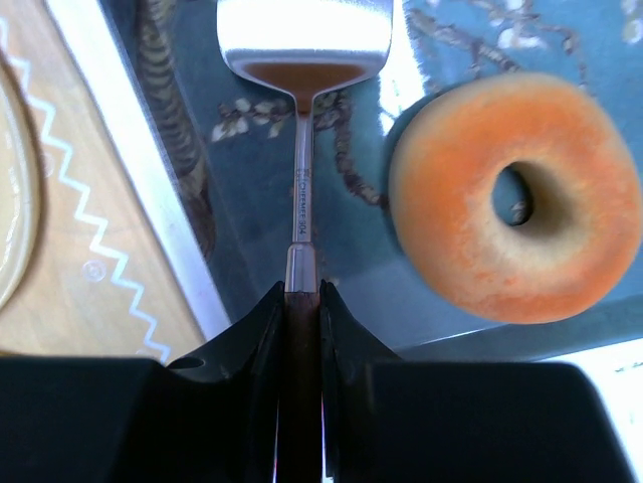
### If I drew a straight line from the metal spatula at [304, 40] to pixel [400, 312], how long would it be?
around 12.2 cm

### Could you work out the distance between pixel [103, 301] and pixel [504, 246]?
around 18.1 cm

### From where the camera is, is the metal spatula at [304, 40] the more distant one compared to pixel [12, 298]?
no

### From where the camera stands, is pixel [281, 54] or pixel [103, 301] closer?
pixel [281, 54]

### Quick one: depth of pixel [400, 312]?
around 18.7 cm

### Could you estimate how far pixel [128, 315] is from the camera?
around 19.3 cm

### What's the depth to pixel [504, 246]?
around 13.5 cm

